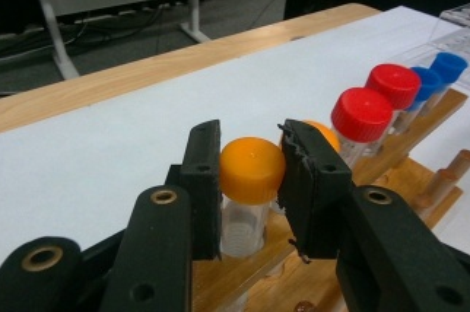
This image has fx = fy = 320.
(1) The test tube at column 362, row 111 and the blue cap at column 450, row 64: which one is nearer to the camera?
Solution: the test tube
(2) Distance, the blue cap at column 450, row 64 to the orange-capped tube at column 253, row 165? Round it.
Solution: ~0.15 m
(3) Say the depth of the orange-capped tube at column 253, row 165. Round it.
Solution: ~0.09 m
